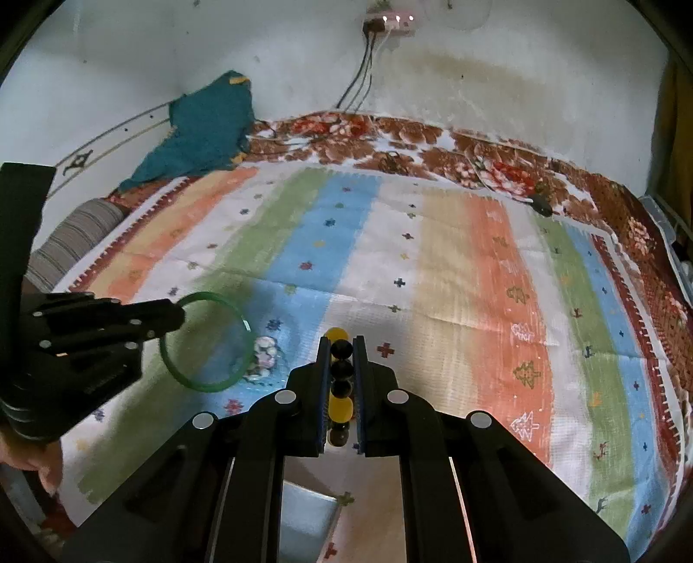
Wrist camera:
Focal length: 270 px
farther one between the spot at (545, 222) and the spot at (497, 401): The spot at (545, 222)
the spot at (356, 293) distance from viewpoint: 360 mm
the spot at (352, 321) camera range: 327 mm
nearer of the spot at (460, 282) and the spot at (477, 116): The spot at (460, 282)
